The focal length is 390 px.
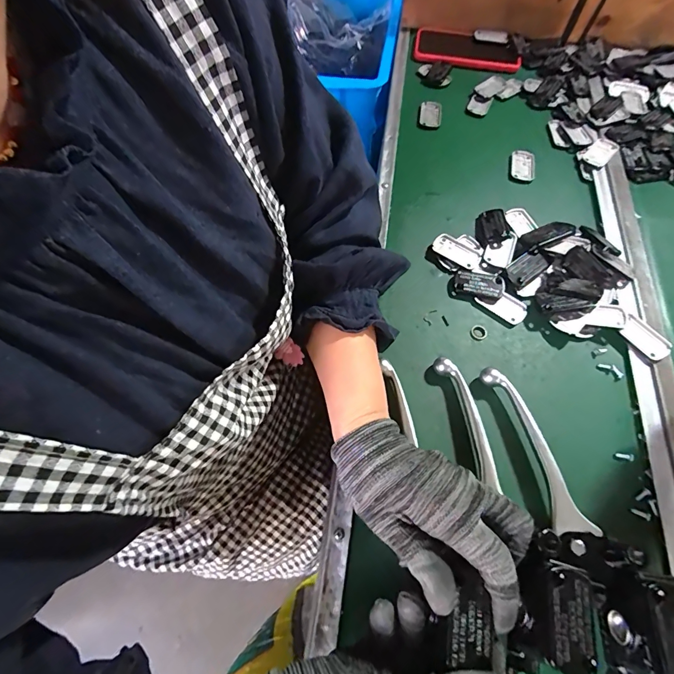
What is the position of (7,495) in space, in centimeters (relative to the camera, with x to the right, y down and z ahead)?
(-12.8, 6.2, 15.1)

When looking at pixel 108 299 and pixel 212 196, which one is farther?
pixel 212 196

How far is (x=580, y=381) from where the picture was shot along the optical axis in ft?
1.222

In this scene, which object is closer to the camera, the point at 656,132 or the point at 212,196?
the point at 212,196

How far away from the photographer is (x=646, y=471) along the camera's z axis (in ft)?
1.092

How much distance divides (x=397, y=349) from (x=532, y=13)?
0.592 meters

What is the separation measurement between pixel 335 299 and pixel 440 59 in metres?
0.506

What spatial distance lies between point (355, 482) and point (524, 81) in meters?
0.622

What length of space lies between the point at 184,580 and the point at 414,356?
0.790 metres

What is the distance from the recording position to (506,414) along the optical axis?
35.0cm

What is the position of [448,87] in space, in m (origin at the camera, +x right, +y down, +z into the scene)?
(0.167, -0.373, 0.579)

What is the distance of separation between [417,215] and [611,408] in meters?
0.283

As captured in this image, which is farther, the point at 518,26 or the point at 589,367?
the point at 518,26

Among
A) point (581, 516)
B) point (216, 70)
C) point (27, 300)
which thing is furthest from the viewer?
point (581, 516)

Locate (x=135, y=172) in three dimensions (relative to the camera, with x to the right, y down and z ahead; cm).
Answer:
(-8.9, -7.3, 17.1)

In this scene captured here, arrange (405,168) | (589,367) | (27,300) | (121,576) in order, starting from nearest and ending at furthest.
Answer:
(27,300)
(589,367)
(405,168)
(121,576)

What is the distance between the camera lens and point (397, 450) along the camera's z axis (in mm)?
272

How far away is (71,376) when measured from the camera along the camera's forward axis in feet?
0.538

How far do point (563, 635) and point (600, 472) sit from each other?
161mm

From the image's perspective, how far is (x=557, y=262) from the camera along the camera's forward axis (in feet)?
1.358

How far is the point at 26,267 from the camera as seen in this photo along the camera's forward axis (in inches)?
5.67

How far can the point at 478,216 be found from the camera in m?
0.458

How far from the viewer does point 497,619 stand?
22.0cm
